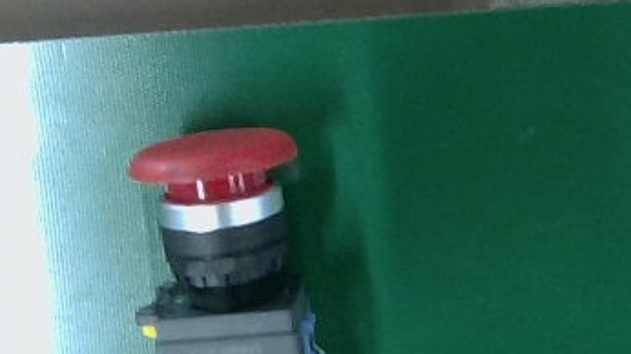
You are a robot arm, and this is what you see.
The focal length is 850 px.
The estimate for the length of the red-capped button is 0.04m.
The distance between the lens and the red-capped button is 0.20m.
